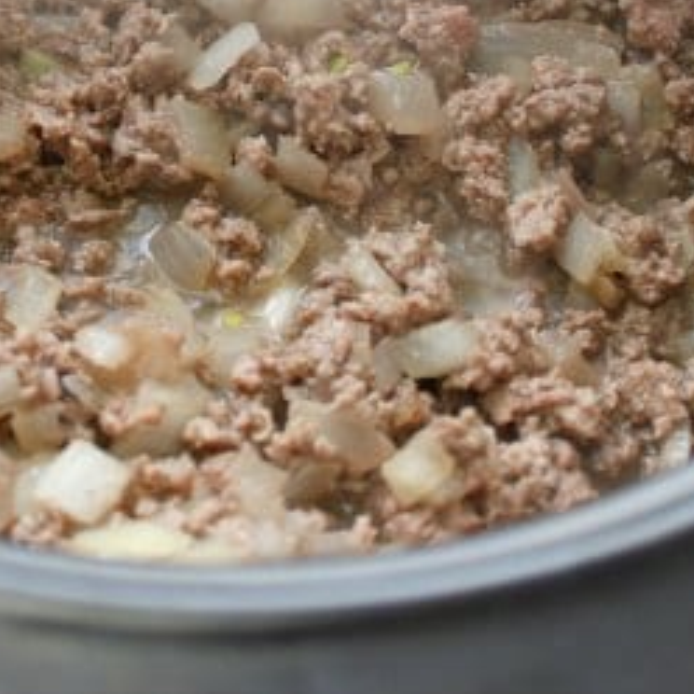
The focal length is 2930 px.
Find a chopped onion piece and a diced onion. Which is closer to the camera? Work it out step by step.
Chopped onion piece: at (130, 541), depth ≈ 41.0 cm
Diced onion: at (544, 43), depth ≈ 50.4 cm
Depths: 41.0 < 50.4
Closer: chopped onion piece
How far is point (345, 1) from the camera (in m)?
0.50
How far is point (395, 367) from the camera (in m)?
0.45
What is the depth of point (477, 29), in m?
0.50
